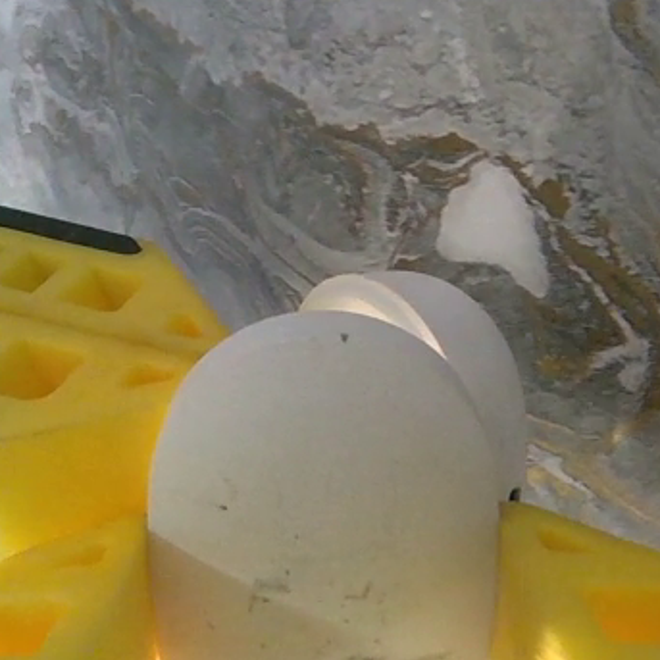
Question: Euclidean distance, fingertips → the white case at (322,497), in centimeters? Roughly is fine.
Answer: Approx. 2 cm.

